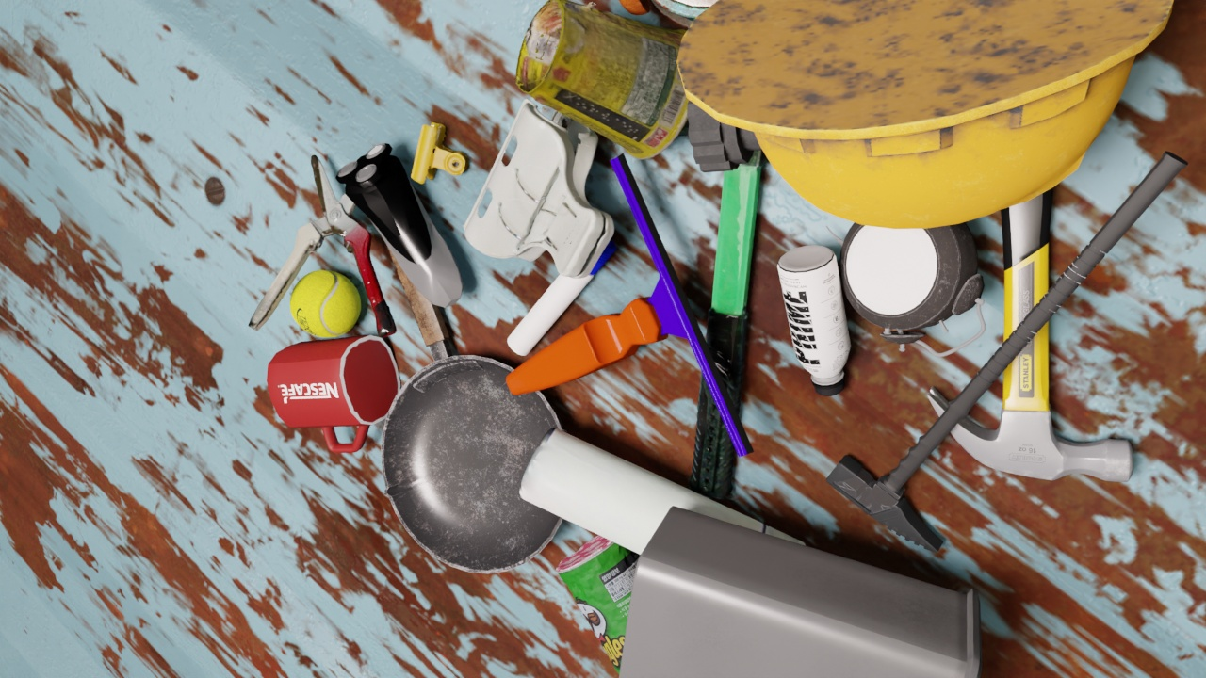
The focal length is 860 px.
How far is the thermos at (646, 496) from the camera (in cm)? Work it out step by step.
Edges: (552, 432), (798, 543)
Real size across the line of sight: about 22.1 cm
Size in the image = sqrt((798 - 552)^2 + (543 - 432)^2) = 270 px
Depth = focal length * real size / size in the image = 860 * 22.1 / 270 = 70.4 cm
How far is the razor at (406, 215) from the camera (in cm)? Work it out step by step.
Edges: (359, 157), (452, 304)
Real size across the line of sight: about 15.6 cm
Size in the image = sqrt((452 - 359)^2 + (304 - 157)^2) = 174 px
Depth = focal length * real size / size in the image = 860 * 15.6 / 174 = 77.1 cm
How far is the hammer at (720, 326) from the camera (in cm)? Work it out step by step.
Edges: (725, 125), (725, 498)
Real size across the line of sight: about 29.4 cm
Size in the image = 498 - 125 = 373 px
Depth = focal length * real size / size in the image = 860 * 29.4 / 373 = 67.8 cm
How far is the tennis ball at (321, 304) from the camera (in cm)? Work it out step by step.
Edges: (289, 304), (362, 304)
Real size across the line of sight: about 7.1 cm
Size in the image = 362 - 289 = 73 px
Depth = focal length * real size / size in the image = 860 * 7.1 / 73 = 83.6 cm
